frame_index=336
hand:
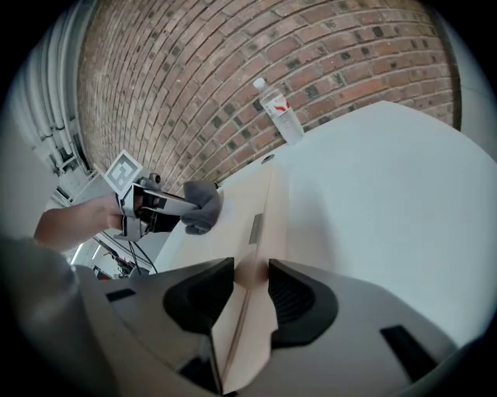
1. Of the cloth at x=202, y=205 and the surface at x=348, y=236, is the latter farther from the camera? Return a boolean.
false
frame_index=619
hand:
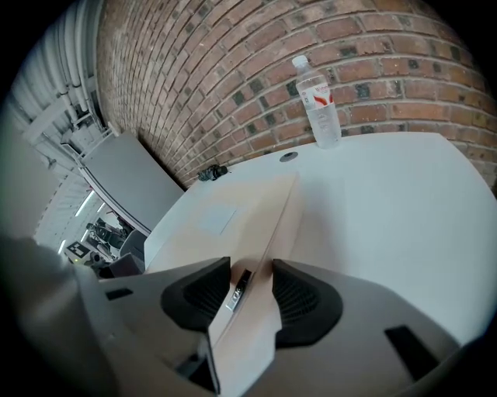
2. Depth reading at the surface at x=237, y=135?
17.8in
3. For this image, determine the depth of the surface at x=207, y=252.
5.2in
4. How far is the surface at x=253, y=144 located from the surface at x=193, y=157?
18.5in
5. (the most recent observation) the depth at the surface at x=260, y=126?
15.0in
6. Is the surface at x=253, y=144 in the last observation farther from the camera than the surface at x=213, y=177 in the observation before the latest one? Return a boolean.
false
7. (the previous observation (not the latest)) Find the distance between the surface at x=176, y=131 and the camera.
19.0in
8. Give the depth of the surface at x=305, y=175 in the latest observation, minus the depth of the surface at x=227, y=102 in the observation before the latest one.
-4.9in
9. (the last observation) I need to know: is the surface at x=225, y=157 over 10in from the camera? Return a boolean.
true
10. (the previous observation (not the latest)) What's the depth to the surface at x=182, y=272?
2.6in
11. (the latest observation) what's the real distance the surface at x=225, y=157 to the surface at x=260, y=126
10.5in
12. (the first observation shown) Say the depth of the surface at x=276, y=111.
11.2in
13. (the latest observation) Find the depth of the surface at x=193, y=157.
28.0in
